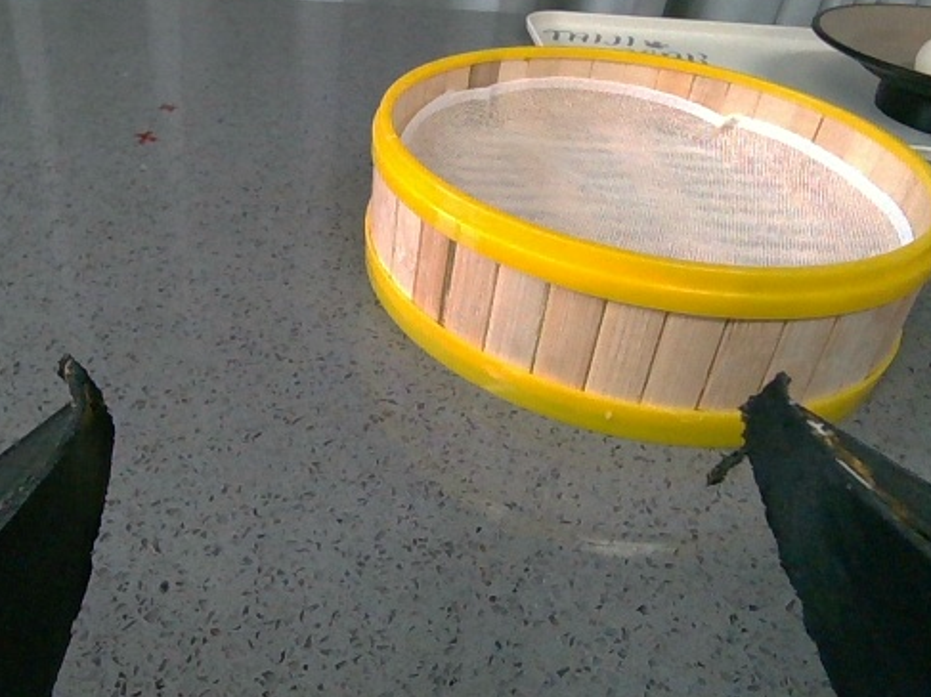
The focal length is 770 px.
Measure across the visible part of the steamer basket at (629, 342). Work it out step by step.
True span ≈ 18.7 cm
Opposite edges: (373, 189), (910, 304)
Span in the image = √((910 - 373)² + (304 - 189)²) = 549 px
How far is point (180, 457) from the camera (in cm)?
23.8
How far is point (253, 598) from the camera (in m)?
0.20
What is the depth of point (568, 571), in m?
0.21
